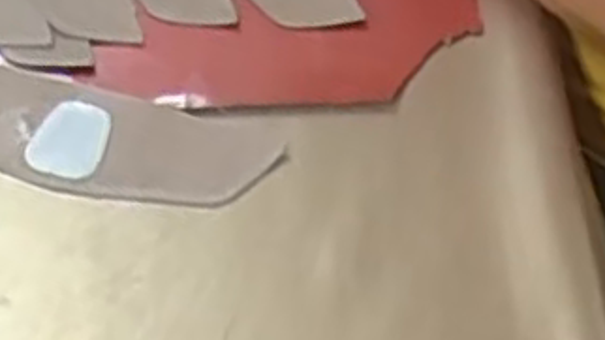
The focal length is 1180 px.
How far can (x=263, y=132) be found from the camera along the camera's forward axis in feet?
1.70

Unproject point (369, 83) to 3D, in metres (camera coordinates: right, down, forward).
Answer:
(0.031, -0.040, 0.545)

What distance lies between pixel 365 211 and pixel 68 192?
0.416 ft

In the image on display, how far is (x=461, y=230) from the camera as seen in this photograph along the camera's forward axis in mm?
493

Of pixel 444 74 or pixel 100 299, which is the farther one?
pixel 444 74

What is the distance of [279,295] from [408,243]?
0.06 metres

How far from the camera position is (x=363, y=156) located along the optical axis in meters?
0.51

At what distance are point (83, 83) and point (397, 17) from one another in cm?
15.2

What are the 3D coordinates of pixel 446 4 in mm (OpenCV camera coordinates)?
(69, -80, 567)

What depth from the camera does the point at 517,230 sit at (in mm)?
494

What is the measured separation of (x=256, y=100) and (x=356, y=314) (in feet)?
0.40

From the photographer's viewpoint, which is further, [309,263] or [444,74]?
[444,74]

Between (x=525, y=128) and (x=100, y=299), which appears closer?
(x=100, y=299)

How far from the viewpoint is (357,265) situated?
0.48 meters

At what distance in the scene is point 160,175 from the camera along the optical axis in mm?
506

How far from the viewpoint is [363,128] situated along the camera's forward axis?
1.709 feet

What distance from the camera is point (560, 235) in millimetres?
494

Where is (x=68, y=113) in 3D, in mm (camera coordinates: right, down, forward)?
(-104, -25, 524)

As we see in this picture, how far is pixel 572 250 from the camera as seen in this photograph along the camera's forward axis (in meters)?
0.49

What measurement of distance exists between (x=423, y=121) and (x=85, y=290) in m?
0.16

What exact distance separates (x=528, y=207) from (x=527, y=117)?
0.05 metres
